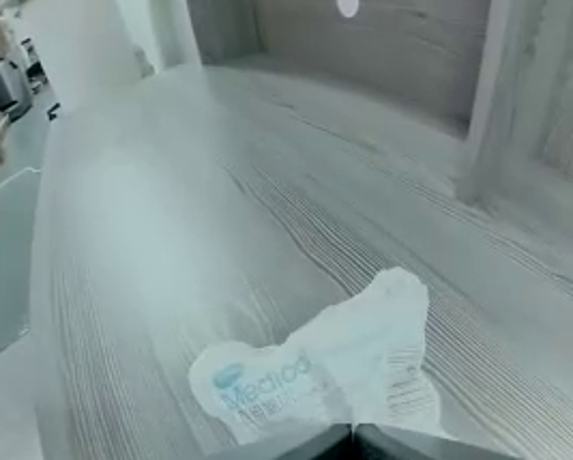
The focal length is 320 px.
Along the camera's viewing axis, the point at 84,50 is 887 mm out.
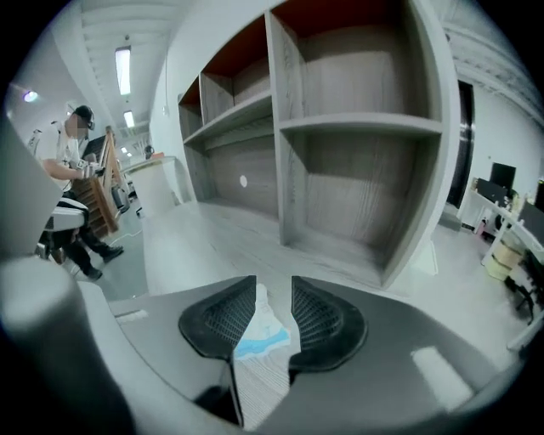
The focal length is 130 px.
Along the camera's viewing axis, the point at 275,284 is 228 mm out.
